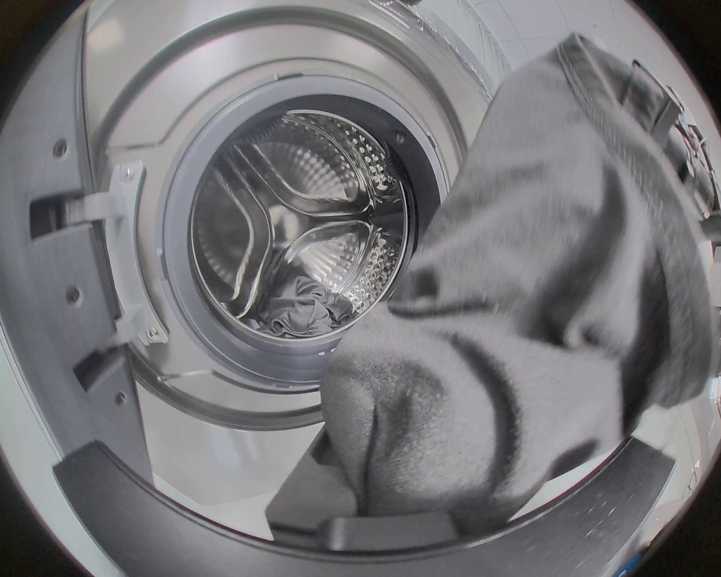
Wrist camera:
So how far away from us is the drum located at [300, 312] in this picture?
~32.2 centimetres
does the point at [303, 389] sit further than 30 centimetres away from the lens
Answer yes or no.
no
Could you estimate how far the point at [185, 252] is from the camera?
~10.6 centimetres
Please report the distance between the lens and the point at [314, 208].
~42.7 centimetres
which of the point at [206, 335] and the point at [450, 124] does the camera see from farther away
the point at [450, 124]
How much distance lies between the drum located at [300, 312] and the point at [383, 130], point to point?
~29.0 centimetres
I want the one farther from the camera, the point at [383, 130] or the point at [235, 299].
the point at [235, 299]
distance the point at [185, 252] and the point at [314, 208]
~35.9 centimetres
